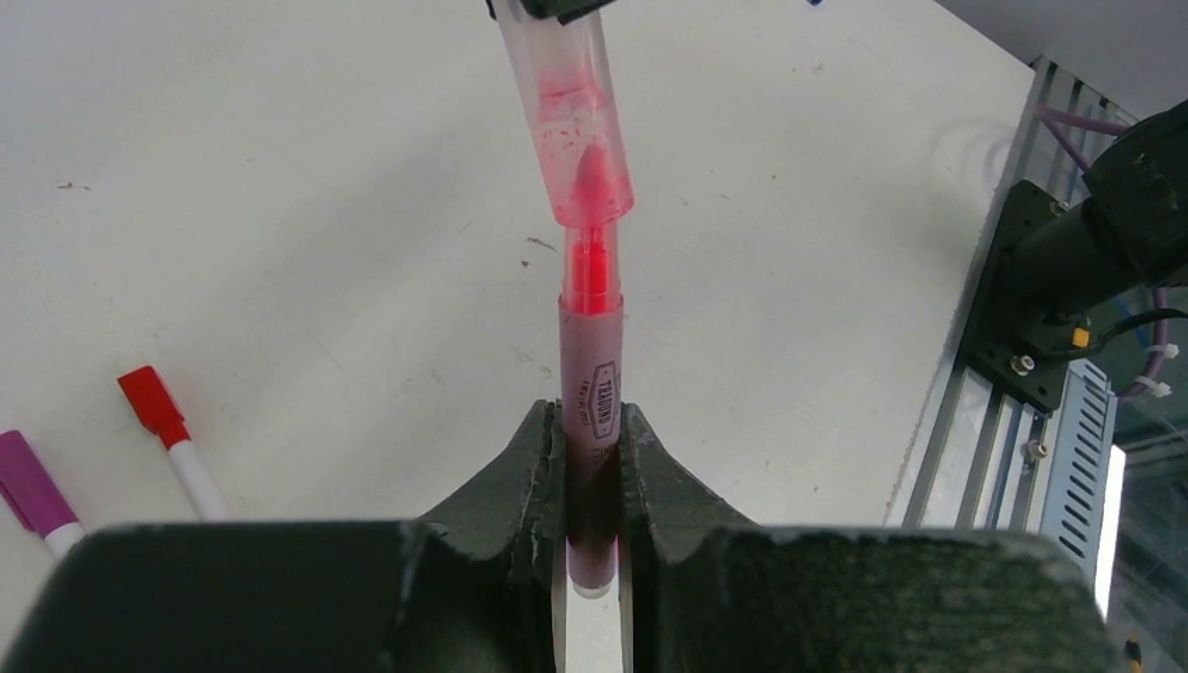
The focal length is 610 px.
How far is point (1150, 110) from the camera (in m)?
0.58
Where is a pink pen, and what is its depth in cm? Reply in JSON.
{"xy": [555, 49], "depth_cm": 7.7}
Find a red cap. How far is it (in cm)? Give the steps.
Pixel: (146, 393)
Opposite edges: (133, 372), (176, 443)
Apparent size = √((176 − 133)² + (443 − 372)²) = 83 px
Real size ≈ 3.2 cm
Depth = focal length × real size / apparent size = 610 × 3.2 / 83 = 23.5 cm
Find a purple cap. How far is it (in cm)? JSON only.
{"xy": [31, 494], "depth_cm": 21.2}
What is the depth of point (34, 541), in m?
0.21
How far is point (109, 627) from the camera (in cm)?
3.1
